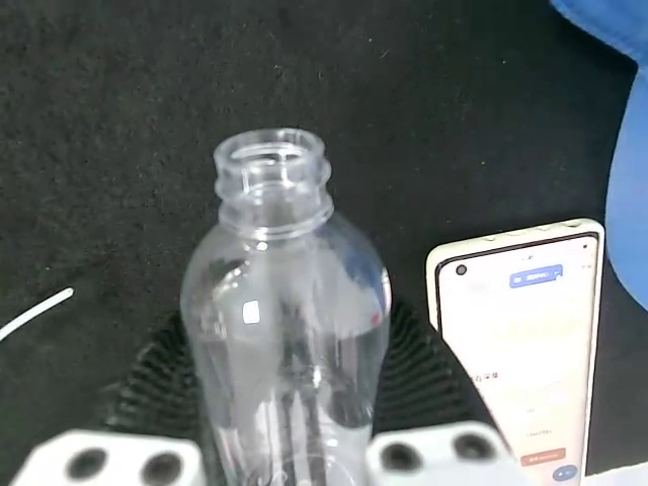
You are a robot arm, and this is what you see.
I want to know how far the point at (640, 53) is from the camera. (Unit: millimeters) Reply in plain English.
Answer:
160 millimeters or so.
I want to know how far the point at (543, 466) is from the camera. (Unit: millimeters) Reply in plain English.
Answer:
236 millimeters or so.
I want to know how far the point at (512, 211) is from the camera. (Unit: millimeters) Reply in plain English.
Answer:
193 millimeters or so.
